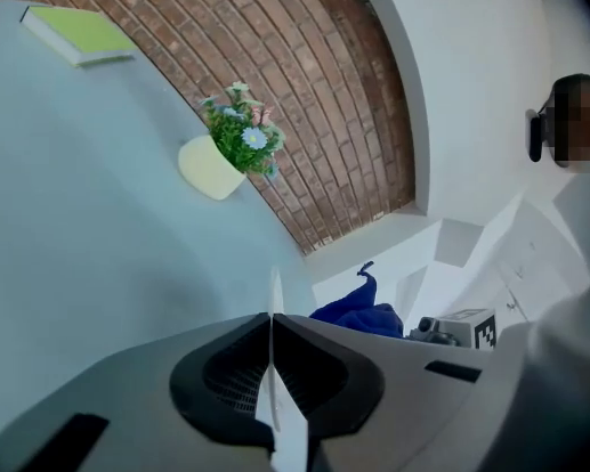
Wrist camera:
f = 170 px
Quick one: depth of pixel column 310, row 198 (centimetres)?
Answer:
The depth is 73.4 cm.
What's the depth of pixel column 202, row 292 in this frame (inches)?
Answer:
It's about 7.4 in away.
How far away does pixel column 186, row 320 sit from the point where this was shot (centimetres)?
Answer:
14.7 cm.
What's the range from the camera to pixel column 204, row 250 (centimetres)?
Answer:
I'd say 22.6 cm.
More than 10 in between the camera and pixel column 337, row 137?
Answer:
Yes.
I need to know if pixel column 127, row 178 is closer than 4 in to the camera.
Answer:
No.
